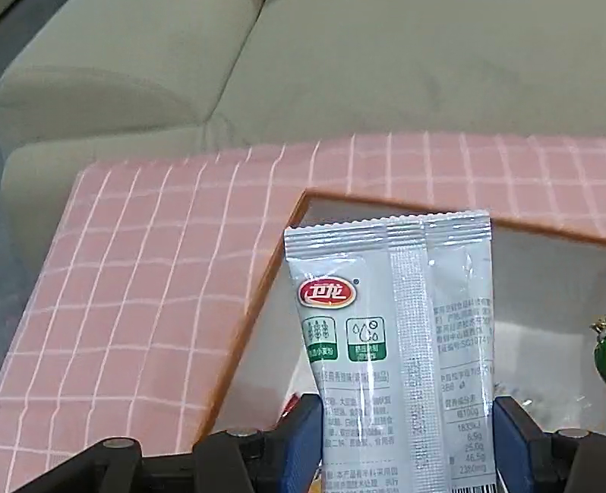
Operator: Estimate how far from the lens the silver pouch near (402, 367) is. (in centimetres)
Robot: 15.1
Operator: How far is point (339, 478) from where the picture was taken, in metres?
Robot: 0.144
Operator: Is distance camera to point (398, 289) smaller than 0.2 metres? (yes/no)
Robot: yes
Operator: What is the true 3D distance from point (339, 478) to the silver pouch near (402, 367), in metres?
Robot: 0.035
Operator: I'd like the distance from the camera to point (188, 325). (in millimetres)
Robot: 452
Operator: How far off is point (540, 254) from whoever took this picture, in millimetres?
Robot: 346
